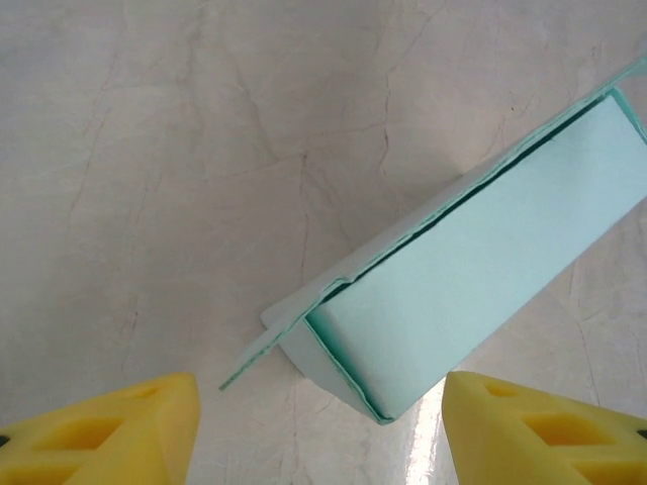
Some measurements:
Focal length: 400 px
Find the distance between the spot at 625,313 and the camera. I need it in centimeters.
It's 25.3 centimeters away.
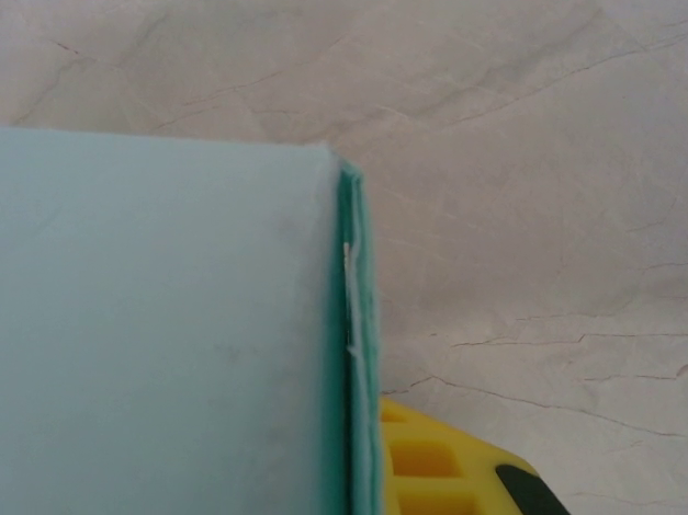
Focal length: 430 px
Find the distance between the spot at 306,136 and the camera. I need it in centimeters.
It's 20.7 centimeters away.
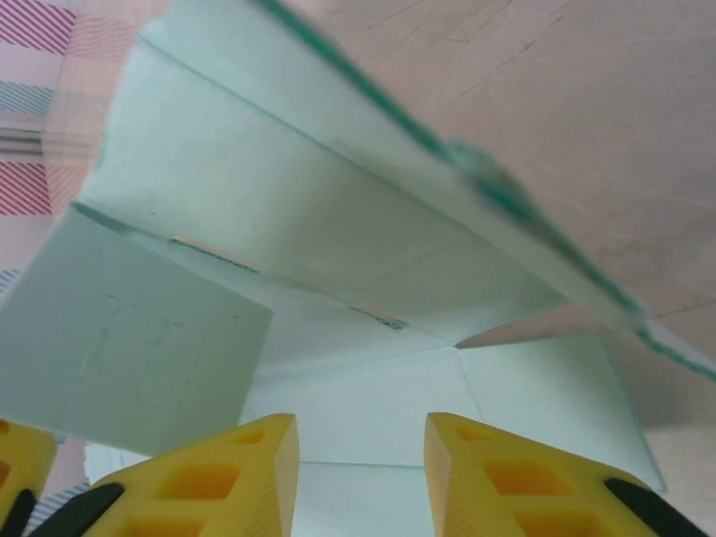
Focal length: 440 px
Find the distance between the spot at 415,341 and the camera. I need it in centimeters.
It's 14.8 centimeters away.
